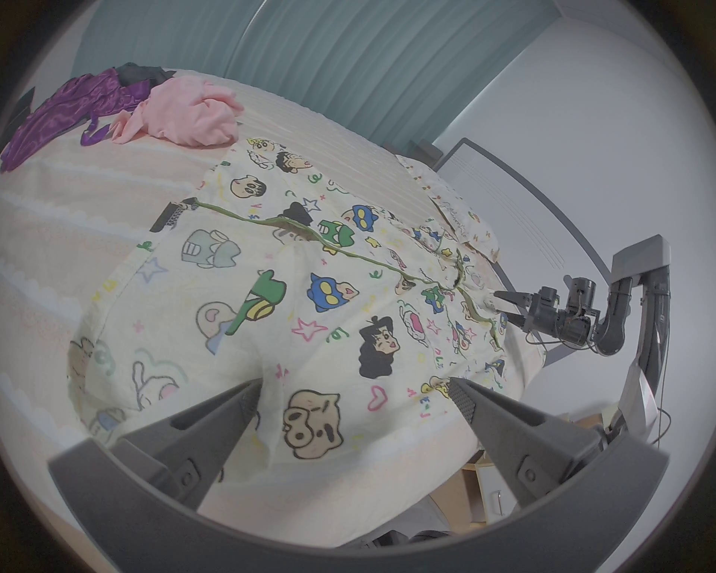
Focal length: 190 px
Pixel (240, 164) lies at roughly 205 mm from the camera.
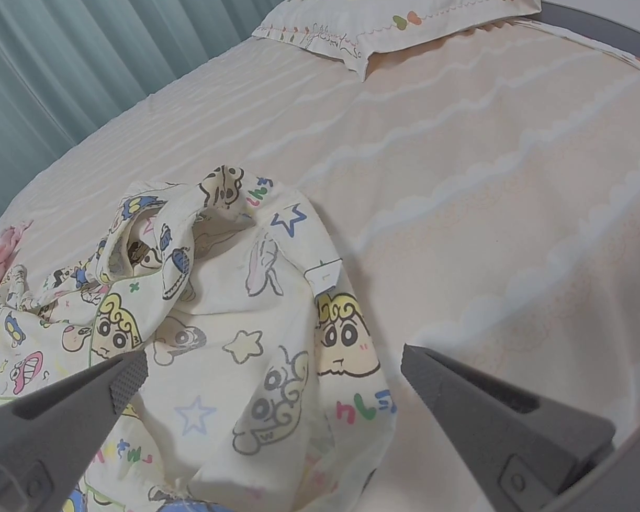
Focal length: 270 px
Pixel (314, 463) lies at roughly 103 mm from the camera.
